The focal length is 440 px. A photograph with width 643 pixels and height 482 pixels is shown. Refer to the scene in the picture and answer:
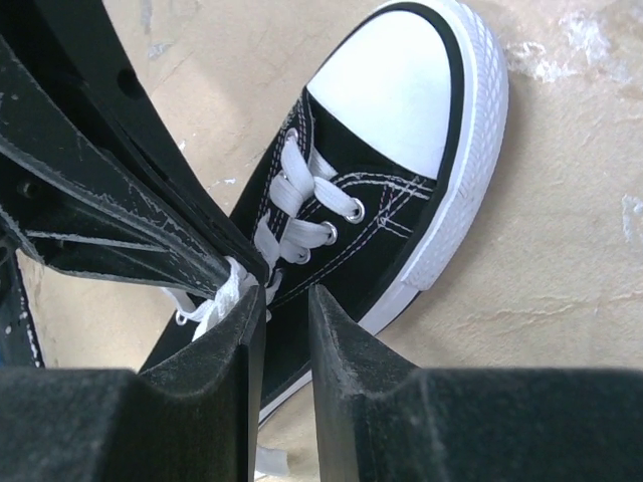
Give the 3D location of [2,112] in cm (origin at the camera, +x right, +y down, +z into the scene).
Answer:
(-7.6, -3.1, 9.8)

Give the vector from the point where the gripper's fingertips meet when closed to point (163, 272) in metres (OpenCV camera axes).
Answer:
(-0.046, -0.006, 0.007)

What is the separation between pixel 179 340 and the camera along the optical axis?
20.3 centimetres

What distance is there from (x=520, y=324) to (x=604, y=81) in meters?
0.09

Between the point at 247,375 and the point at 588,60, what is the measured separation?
0.15m

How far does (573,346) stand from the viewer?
0.484 ft

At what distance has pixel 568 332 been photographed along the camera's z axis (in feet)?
0.49

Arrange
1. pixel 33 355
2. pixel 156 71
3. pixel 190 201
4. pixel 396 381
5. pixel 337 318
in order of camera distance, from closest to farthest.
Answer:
pixel 396 381, pixel 337 318, pixel 190 201, pixel 156 71, pixel 33 355

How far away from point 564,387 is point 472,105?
0.413ft

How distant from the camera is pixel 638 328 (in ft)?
0.46

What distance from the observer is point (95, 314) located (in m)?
0.31

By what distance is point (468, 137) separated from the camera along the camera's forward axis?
0.15 m

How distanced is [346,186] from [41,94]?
0.325ft

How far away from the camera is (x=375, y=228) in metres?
0.16

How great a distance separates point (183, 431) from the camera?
1.89 inches

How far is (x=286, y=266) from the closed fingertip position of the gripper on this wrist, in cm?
3.2

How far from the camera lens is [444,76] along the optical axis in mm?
145

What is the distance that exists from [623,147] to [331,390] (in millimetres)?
129

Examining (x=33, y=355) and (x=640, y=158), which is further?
(x=33, y=355)

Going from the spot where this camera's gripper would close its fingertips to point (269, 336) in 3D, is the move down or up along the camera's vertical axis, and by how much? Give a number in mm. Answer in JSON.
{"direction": "down", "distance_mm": 23}

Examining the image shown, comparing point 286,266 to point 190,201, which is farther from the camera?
point 286,266

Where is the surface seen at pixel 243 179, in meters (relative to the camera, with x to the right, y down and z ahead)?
(-0.043, -0.034, 0.240)

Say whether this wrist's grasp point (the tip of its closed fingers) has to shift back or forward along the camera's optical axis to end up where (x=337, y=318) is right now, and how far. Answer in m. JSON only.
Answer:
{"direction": "back", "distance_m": 0.039}

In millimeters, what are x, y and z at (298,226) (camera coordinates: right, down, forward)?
(-9, -5, 166)

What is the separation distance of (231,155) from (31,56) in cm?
14.2

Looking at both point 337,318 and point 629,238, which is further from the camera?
point 629,238

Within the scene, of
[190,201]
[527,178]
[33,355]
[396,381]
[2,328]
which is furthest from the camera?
[2,328]
